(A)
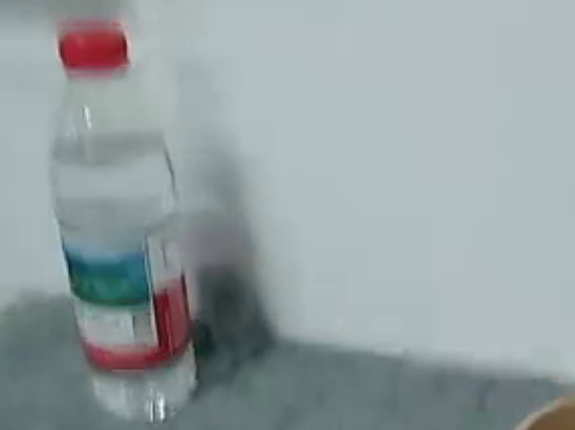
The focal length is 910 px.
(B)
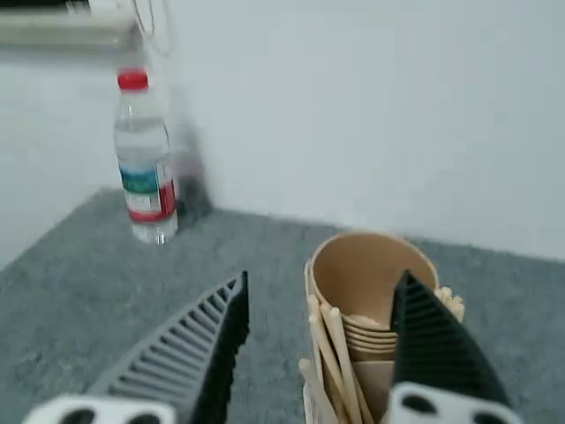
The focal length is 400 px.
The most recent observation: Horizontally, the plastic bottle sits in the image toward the left.
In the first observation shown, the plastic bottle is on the left.
